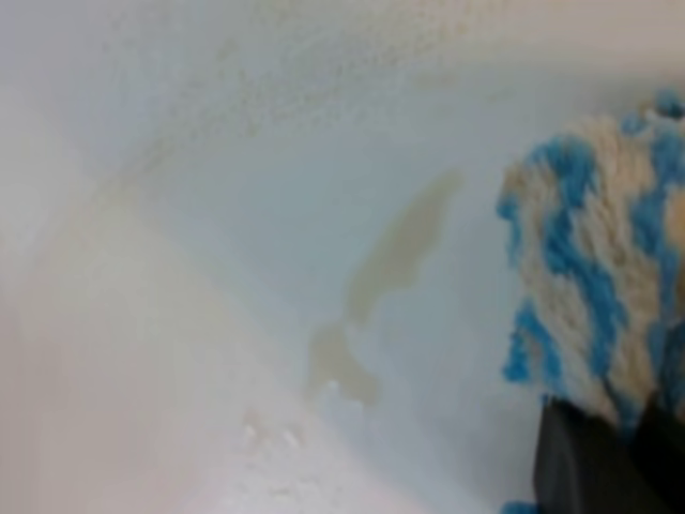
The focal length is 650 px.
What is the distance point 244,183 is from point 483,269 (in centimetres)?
6.9

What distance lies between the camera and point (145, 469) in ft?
0.64

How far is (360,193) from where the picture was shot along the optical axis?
6.21 inches

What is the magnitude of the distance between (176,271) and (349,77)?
0.07m

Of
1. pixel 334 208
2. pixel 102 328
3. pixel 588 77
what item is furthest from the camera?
pixel 102 328

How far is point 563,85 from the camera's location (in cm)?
13.4

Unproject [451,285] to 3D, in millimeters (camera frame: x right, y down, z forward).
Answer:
(27, 2, 147)

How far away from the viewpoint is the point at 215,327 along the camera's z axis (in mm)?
181

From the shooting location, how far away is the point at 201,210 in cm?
18.3

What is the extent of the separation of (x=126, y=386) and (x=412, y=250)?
10.2 cm

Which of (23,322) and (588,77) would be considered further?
(23,322)

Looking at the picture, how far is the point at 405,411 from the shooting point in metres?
0.15

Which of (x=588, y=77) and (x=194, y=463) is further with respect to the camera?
(x=194, y=463)

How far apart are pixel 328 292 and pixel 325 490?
5.0 centimetres

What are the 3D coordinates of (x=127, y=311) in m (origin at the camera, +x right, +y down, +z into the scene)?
(-0.062, 0.011, 0.199)

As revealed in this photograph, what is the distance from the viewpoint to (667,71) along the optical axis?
0.12 meters

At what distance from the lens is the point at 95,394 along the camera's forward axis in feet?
0.68

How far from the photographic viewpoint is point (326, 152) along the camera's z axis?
16.3 cm

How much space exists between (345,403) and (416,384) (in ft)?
0.07

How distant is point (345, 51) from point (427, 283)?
6.0cm

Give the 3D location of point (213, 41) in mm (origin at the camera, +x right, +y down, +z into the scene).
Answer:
(-32, -65, 181)

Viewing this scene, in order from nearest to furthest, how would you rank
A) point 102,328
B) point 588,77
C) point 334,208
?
1. point 588,77
2. point 334,208
3. point 102,328
